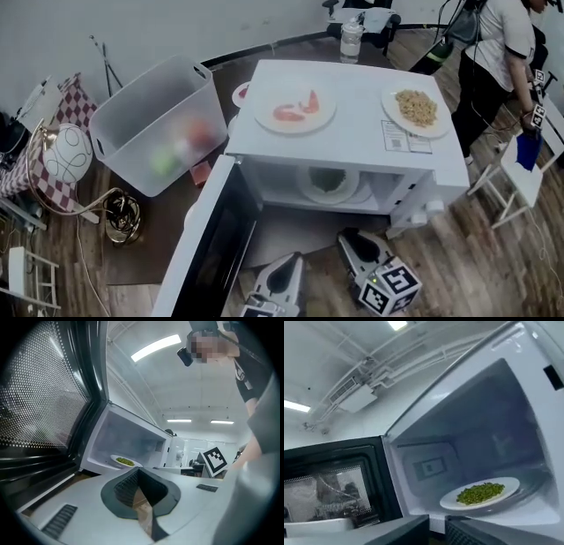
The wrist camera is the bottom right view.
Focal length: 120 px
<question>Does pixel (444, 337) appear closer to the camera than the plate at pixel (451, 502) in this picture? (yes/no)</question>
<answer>no</answer>
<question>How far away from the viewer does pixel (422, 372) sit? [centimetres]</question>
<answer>276.7 centimetres</answer>
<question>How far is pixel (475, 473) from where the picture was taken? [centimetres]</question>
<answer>40.5 centimetres</answer>
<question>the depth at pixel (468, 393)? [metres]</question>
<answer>0.165 metres</answer>
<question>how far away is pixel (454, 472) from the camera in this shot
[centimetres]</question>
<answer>42.9 centimetres</answer>
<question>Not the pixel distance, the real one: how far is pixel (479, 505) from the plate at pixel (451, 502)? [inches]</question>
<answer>2.4 inches</answer>
